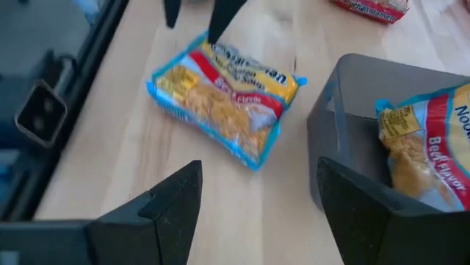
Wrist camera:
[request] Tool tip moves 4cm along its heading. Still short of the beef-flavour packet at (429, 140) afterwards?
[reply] yes
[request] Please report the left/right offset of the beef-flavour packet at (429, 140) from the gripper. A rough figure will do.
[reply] right by 16cm
